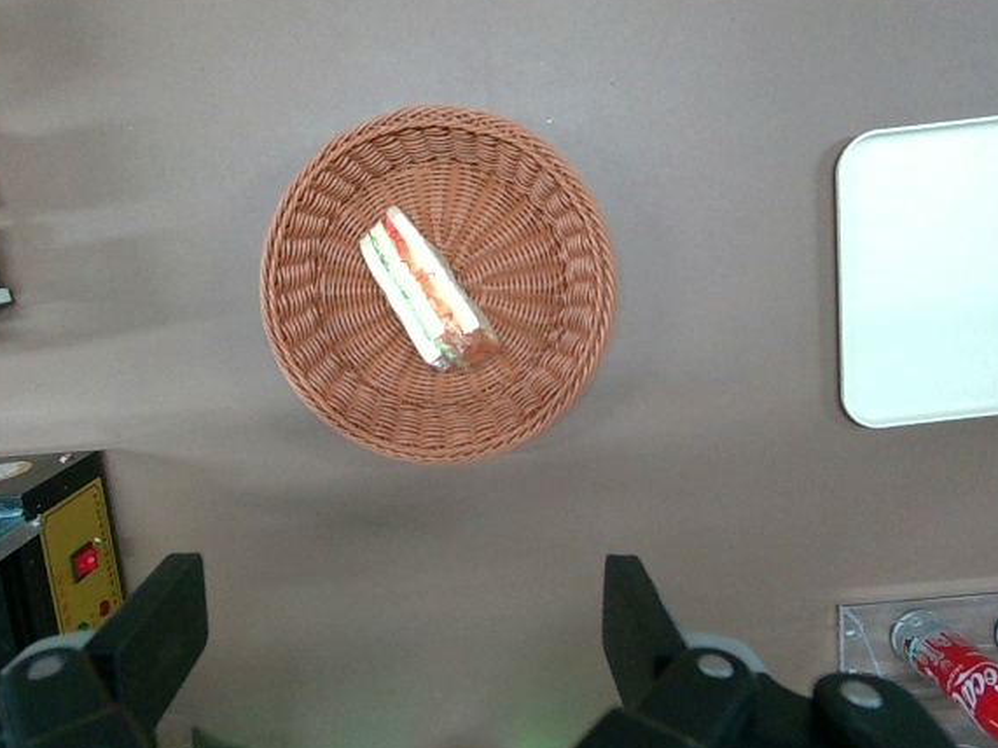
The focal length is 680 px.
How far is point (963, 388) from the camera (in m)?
0.615
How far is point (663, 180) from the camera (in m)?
0.592
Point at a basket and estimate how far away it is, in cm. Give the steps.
Location: (317, 357)
Opposite edges: (312, 159), (564, 411)
Apparent size = sqrt((564 - 312)^2 + (411 - 159)^2) = 356 px
Physical size ≈ 29.1 cm
Depth = focal length * physical size / apparent size = 680 * 29.1 / 356 = 55.6 cm
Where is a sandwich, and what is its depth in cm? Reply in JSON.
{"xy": [422, 292], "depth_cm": 52.0}
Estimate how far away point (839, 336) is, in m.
0.610
